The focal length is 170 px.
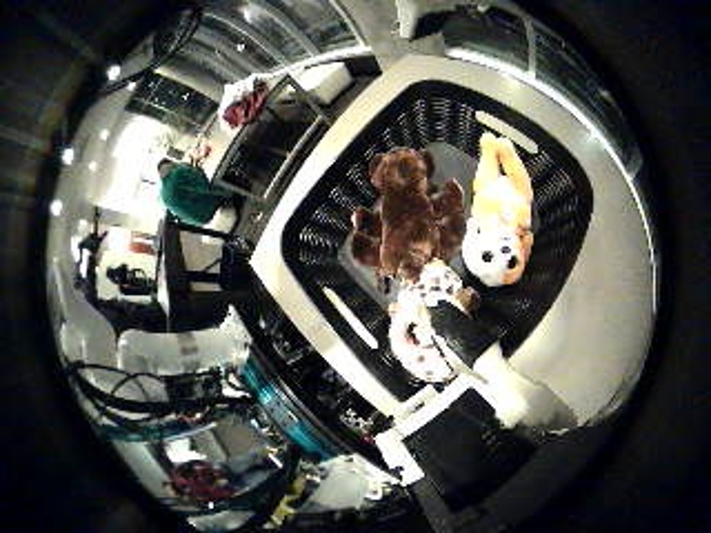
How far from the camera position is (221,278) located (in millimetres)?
1178

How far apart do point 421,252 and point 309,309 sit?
0.269 m

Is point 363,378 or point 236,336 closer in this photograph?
point 363,378

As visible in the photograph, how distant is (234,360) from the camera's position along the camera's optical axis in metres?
0.349

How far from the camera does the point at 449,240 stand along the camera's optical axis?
0.218m

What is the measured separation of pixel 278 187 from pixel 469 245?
1734 millimetres

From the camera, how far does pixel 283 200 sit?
436 millimetres

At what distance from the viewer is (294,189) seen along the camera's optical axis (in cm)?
42.2

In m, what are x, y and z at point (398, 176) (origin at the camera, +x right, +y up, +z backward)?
(0.061, 0.114, -0.202)

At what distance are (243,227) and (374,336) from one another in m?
2.015

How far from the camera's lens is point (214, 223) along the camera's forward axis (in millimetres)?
1490

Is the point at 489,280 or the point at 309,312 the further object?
the point at 309,312

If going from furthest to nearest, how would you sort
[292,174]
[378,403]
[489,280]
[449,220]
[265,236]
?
[292,174] > [265,236] > [378,403] > [449,220] > [489,280]

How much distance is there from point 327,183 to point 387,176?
8.3cm

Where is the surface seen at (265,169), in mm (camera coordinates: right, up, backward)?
(-983, 1053, -1611)

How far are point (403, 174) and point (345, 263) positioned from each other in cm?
19.2

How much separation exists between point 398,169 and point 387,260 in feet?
0.408

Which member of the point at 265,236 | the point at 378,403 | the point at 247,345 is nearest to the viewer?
the point at 378,403

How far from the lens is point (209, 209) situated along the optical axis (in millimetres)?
1319

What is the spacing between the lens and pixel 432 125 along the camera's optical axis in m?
0.234

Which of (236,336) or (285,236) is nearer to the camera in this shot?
(285,236)

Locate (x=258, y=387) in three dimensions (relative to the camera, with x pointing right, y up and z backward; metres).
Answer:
(-0.247, -0.330, -0.338)

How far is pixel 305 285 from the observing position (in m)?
0.209
